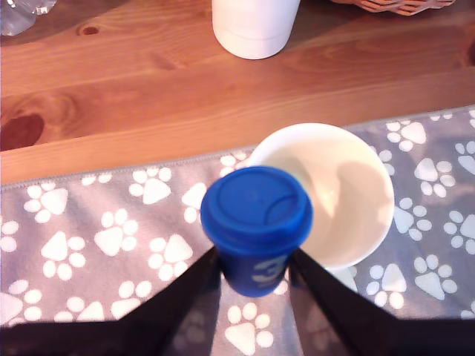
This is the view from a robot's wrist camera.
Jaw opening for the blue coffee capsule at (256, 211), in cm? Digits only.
2.9

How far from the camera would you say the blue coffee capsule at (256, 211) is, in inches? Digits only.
3.7

